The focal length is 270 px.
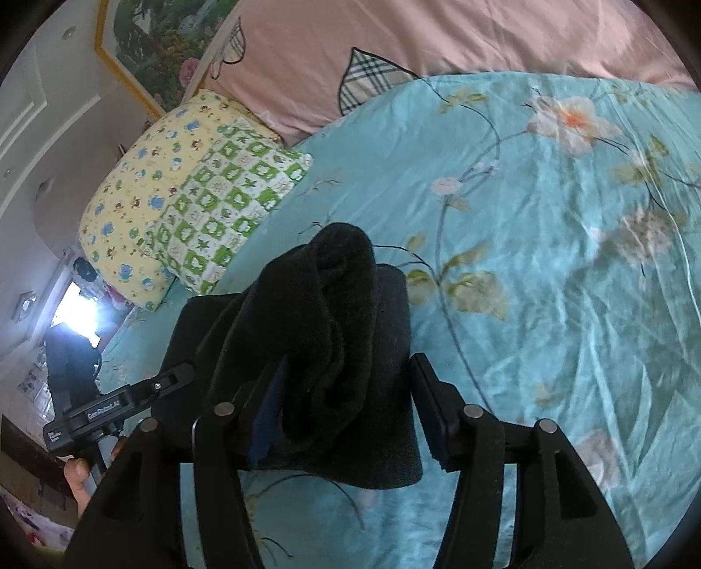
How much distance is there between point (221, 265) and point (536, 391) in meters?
0.483

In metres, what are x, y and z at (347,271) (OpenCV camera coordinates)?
(-0.001, -0.008, 0.128)

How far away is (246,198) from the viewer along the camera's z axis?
445 millimetres

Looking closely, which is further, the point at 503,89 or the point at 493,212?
the point at 503,89

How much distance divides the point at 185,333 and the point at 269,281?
0.157 m

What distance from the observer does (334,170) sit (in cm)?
39.3

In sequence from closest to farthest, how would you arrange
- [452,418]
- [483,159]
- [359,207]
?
1. [452,418]
2. [483,159]
3. [359,207]

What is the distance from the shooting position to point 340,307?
121 millimetres

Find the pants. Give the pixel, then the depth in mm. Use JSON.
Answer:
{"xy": [342, 285], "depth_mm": 125}

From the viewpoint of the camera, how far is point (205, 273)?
1.419ft

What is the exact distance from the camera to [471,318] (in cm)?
14.7

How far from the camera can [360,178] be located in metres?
0.325

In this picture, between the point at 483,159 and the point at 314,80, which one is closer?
the point at 483,159

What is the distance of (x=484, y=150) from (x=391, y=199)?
0.112 m

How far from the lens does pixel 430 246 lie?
0.199 m

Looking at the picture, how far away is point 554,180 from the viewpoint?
15.7cm

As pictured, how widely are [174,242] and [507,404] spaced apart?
535mm

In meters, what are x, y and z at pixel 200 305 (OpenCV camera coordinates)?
(-0.143, 0.016, 0.233)
